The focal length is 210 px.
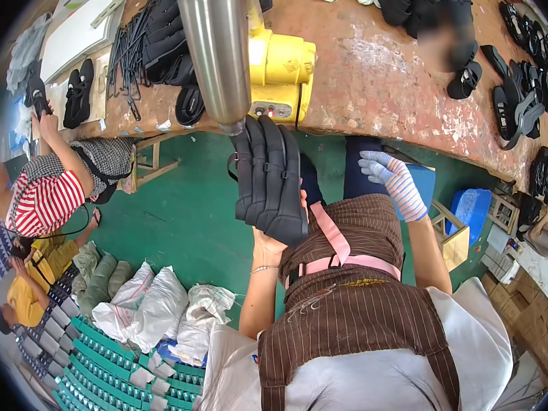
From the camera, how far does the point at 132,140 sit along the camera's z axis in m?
0.73

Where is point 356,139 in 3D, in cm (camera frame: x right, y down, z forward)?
(32.3, -26.3, 75.4)

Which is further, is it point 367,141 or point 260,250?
point 367,141

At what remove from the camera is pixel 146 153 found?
1.32 metres

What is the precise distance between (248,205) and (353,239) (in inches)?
9.24

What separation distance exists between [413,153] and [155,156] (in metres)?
1.62

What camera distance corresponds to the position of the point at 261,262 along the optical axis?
0.41 meters

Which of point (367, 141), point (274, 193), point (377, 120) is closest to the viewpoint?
point (274, 193)

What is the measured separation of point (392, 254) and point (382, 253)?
31 mm

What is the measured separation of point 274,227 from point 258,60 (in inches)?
11.58

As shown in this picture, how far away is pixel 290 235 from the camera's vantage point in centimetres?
35.2

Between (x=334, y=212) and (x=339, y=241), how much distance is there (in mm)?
150

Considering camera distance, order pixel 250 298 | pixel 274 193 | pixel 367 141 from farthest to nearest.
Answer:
pixel 367 141 > pixel 250 298 > pixel 274 193

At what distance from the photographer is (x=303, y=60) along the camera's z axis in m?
0.31

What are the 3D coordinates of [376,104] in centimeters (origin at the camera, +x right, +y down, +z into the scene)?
(28.4, -28.7, 49.1)

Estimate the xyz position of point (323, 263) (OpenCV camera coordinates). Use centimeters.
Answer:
(9.8, 11.6, 40.0)

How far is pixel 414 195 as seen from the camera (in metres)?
0.29

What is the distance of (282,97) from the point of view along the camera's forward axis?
0.45 metres

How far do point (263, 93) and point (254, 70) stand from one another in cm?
12.2

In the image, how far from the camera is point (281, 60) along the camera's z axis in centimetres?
30.8

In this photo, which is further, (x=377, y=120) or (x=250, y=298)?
(x=377, y=120)

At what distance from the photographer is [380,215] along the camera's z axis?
489 millimetres
